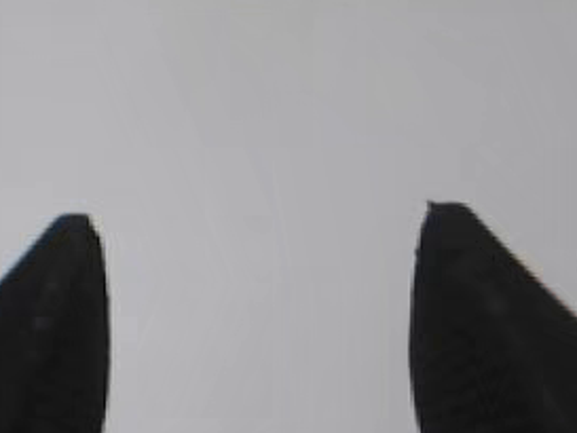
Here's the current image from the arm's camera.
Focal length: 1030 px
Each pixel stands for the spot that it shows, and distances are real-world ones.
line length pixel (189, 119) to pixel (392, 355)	12.3 centimeters
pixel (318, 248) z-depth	38.4 centimeters
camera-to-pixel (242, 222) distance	38.8 centimeters
